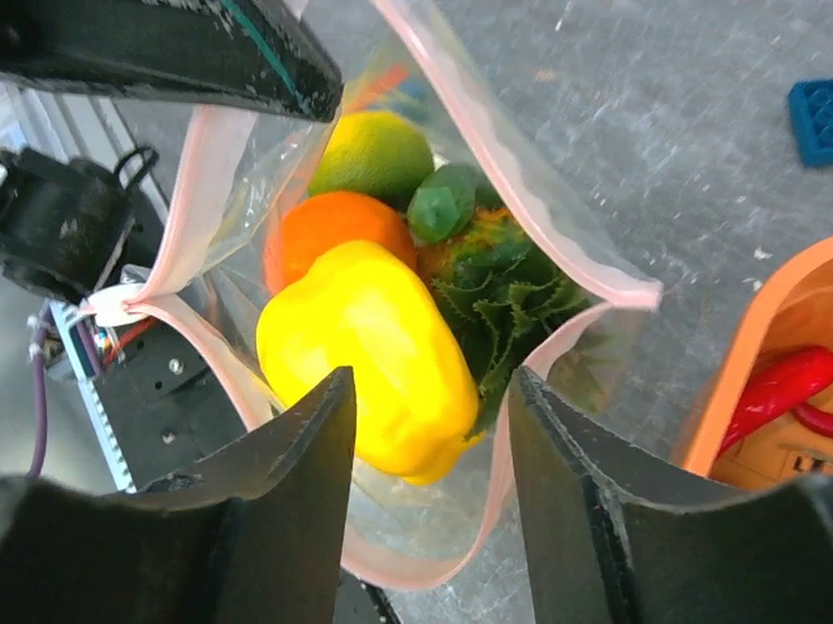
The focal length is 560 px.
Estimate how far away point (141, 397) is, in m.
0.43
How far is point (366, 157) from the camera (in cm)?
28.7
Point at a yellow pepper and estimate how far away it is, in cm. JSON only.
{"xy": [354, 317], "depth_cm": 19.5}
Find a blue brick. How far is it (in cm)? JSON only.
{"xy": [825, 130], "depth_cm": 40.6}
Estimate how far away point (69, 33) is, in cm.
13.0
